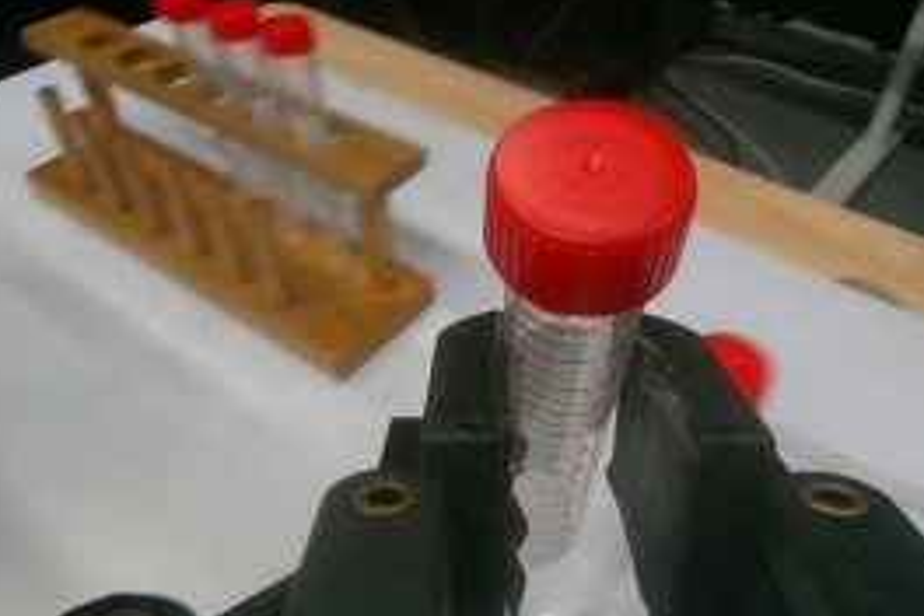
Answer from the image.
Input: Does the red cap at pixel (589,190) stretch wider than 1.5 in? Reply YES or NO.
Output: NO.
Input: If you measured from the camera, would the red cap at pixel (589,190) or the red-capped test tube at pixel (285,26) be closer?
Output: The red cap.
